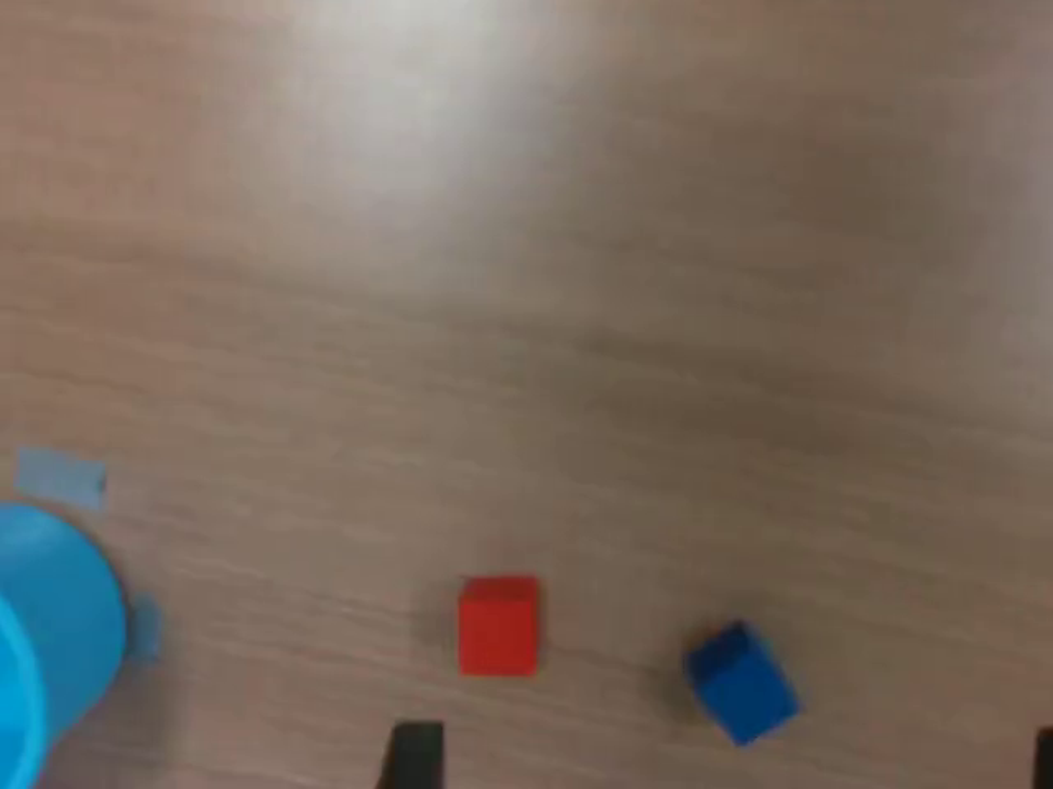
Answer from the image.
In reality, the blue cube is 27 mm wide.
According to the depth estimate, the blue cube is 325 mm from the camera.
